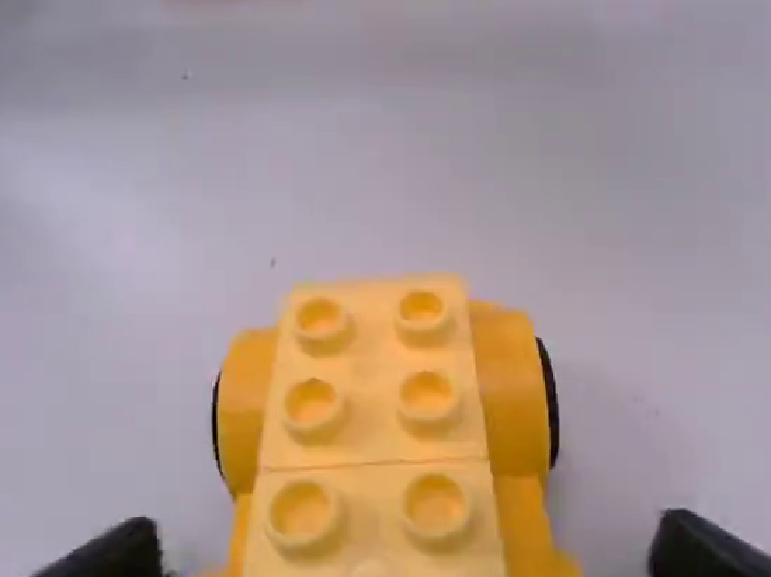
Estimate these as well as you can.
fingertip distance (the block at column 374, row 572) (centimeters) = 3.1
